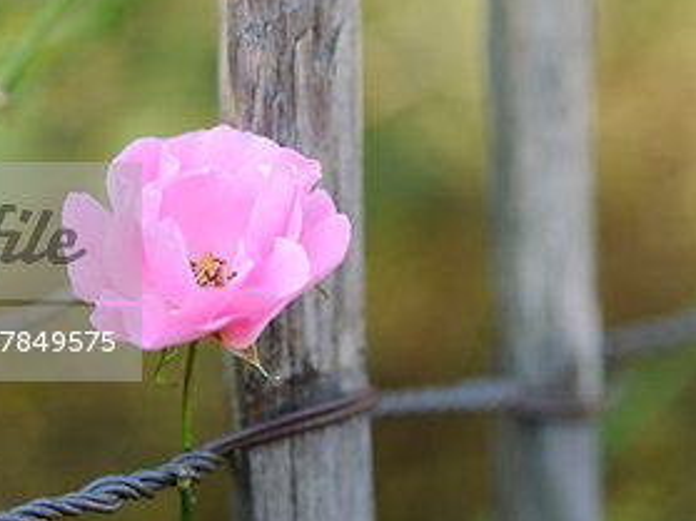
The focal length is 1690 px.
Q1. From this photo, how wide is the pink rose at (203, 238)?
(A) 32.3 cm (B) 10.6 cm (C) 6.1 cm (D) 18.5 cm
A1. (C) 6.1 cm

